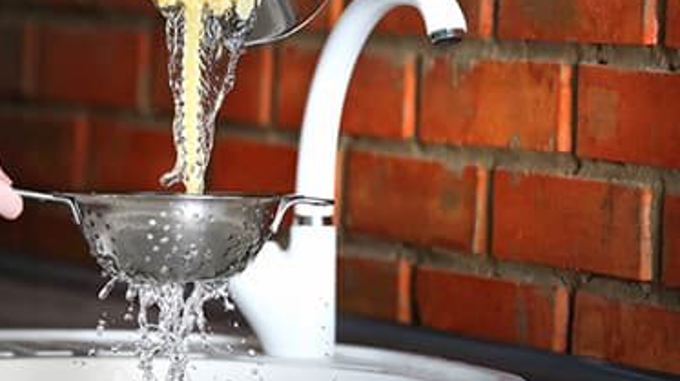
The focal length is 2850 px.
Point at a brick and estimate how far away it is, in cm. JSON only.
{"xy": [580, 221], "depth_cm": 258.1}
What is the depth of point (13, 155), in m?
3.284
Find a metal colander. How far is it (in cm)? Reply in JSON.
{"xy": [174, 230], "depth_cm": 235.6}
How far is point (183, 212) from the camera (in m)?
2.350
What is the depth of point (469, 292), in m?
2.696
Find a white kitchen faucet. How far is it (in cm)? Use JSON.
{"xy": [310, 237], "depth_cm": 256.9}
